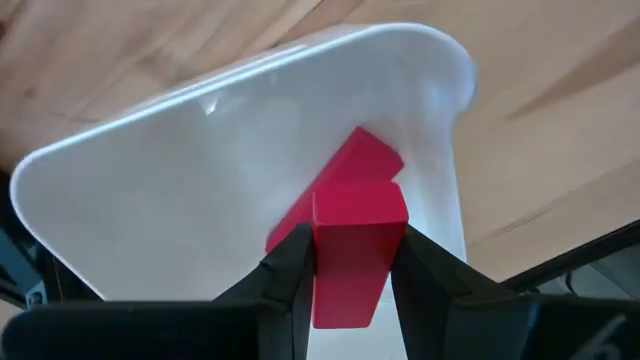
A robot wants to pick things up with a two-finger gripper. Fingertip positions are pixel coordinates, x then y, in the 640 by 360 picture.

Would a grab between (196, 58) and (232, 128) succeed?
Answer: No

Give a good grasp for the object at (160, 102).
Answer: [[81, 104], [117, 148]]

